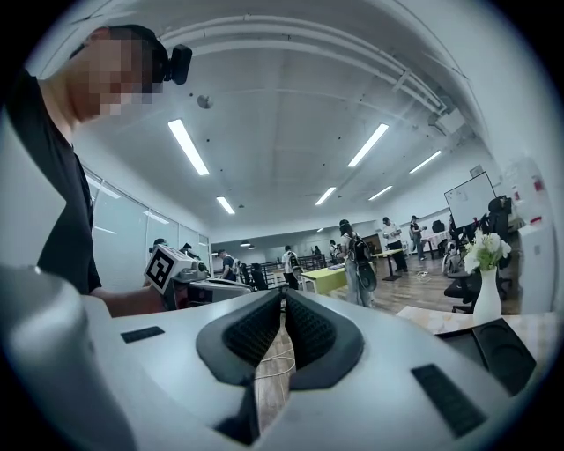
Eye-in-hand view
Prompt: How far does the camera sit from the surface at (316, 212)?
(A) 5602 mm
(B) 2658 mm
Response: (A) 5602 mm

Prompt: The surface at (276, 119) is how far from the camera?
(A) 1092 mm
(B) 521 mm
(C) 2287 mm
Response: (C) 2287 mm

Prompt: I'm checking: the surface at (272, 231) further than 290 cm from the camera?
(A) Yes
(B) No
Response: (A) Yes

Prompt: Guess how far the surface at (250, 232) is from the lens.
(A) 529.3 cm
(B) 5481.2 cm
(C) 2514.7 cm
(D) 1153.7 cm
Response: (A) 529.3 cm

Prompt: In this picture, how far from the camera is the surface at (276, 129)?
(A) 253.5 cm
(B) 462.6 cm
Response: (A) 253.5 cm

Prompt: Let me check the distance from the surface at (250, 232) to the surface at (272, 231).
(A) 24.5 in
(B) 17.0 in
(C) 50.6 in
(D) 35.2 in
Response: (D) 35.2 in

